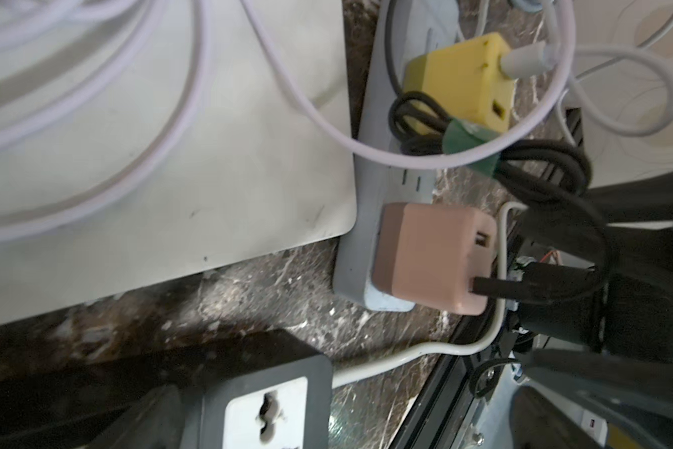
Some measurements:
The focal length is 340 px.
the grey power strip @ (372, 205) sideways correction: right 1.6 cm
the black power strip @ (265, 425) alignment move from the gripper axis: left 2.8 cm and down 3.4 cm
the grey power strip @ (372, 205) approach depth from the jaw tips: 9.6 cm
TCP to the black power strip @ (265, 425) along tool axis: 1.7 cm
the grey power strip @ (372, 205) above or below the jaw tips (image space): above
